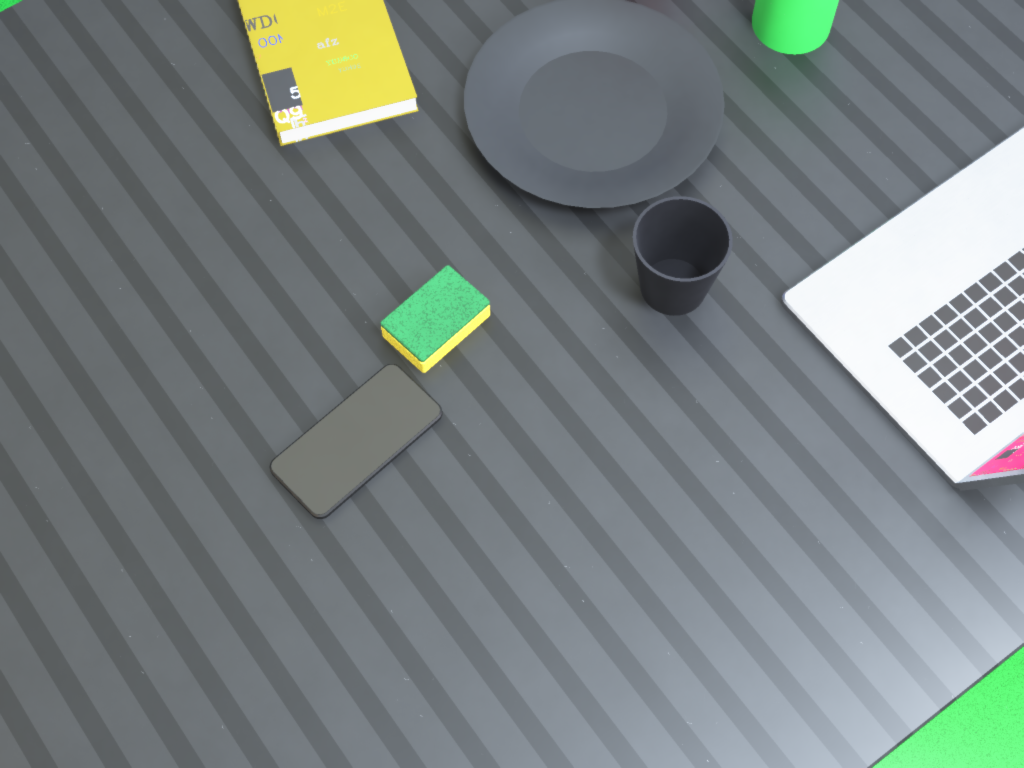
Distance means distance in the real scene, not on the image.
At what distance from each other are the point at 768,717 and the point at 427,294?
477 mm

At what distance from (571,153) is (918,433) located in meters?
0.427

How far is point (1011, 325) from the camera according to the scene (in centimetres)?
134.9

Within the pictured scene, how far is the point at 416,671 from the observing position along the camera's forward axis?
122.1cm

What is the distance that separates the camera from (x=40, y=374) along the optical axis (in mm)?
1342

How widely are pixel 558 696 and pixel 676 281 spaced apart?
36.9 centimetres

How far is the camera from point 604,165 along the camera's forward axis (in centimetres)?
143.8

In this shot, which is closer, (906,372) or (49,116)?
(906,372)

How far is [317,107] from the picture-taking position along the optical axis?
1446 mm

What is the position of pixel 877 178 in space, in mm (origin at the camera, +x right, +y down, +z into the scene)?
(355, -200, 1436)

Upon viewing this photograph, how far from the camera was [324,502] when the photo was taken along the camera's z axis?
127.8 centimetres

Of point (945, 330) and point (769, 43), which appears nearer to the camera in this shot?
point (945, 330)

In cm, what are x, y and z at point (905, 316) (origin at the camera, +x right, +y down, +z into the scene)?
(36.1, -6.2, 135.5)

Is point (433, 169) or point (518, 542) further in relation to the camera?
point (433, 169)

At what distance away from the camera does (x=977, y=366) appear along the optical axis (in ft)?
4.366

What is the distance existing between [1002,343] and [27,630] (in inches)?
35.06

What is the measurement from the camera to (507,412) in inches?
52.17
